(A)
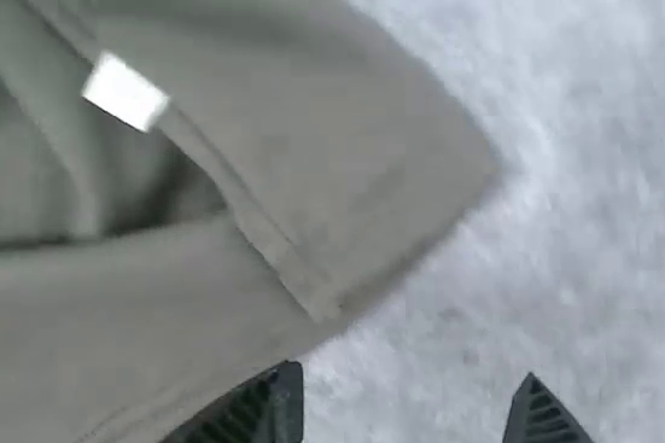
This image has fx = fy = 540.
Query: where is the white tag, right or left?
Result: left
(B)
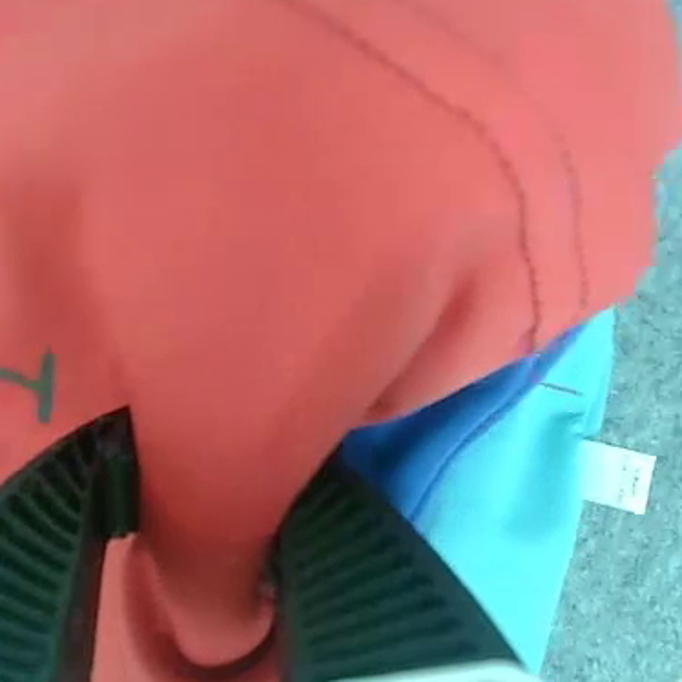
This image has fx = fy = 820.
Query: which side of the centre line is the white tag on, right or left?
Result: right
